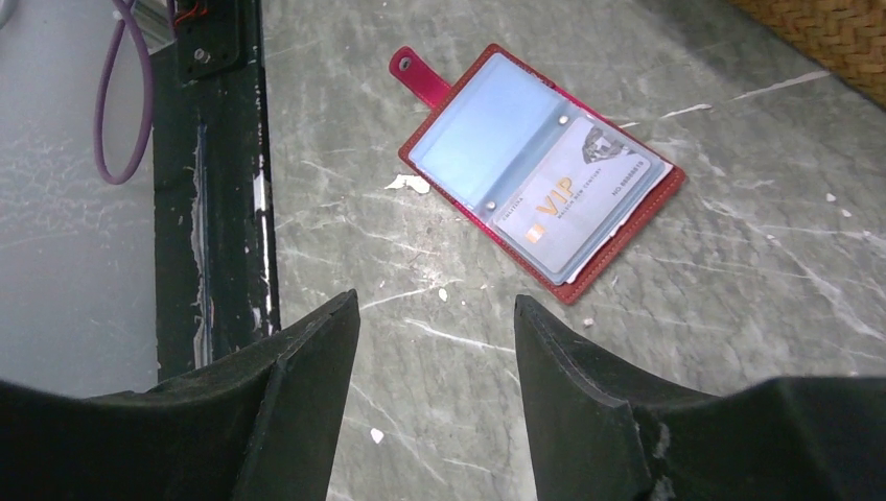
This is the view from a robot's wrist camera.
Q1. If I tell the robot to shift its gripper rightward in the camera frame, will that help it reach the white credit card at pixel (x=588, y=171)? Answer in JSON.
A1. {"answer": "yes"}

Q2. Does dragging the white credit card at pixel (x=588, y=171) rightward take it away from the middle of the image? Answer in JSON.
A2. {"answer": "yes"}

